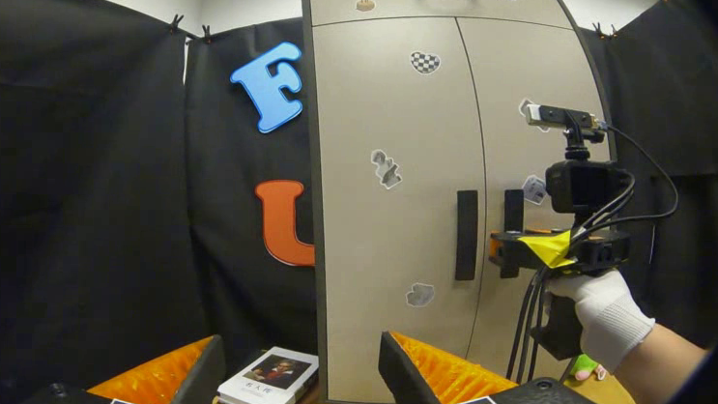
depth check: the book at [272, 381] beyond the dark vertical handle at [466, 235]?
yes
Depth-wise, which is further back, pixel [161, 46] or pixel [411, 62]?
pixel [161, 46]
How far does the camera sit from pixel [345, 22], in inches?
17.8
In terms of depth, which comes first from the camera: pixel [212, 81] or pixel [464, 337]?
pixel [464, 337]
